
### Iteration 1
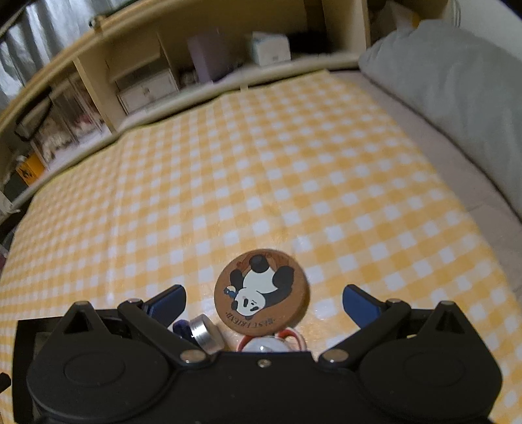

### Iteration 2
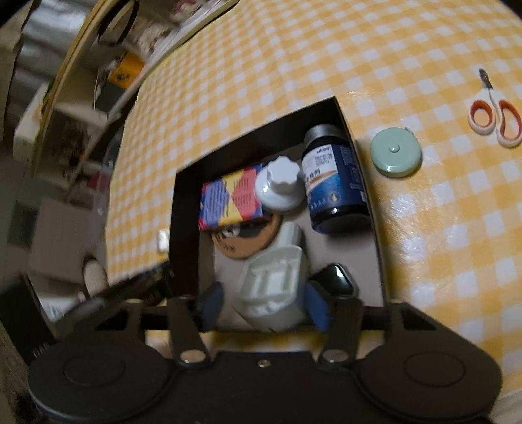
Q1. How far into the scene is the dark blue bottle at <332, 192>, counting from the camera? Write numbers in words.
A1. Seventeen centimetres.

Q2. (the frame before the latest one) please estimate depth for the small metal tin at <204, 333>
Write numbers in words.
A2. Twenty centimetres.

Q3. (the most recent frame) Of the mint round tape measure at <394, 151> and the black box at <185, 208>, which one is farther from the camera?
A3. The black box.

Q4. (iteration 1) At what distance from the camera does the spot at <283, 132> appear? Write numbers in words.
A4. Thirty-nine centimetres.

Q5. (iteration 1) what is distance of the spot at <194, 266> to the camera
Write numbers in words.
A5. Twenty-nine centimetres.

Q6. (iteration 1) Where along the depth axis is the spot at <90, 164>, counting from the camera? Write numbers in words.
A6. Forty-nine centimetres.

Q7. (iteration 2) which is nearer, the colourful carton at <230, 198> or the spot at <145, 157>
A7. The colourful carton at <230, 198>.

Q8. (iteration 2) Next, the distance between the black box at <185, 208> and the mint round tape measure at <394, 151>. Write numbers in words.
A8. Twenty-three centimetres.

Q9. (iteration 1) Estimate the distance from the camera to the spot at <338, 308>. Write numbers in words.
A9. Twenty-two centimetres.

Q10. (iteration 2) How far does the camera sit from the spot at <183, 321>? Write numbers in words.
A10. Seven centimetres.

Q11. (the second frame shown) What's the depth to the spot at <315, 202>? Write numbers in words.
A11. Eighteen centimetres.

